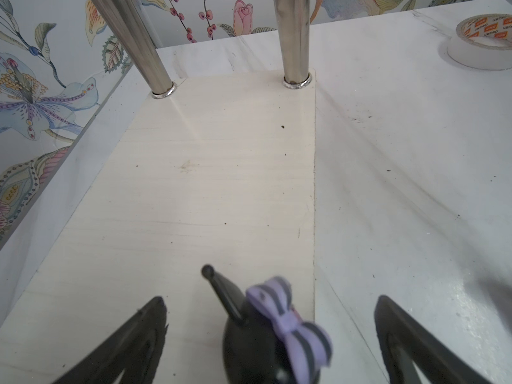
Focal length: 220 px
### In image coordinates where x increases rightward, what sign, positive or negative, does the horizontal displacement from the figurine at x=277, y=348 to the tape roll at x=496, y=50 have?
Positive.

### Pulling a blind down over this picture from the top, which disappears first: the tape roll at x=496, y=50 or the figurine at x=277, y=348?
The tape roll.

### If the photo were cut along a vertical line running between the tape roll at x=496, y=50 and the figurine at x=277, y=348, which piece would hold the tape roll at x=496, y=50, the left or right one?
Right.

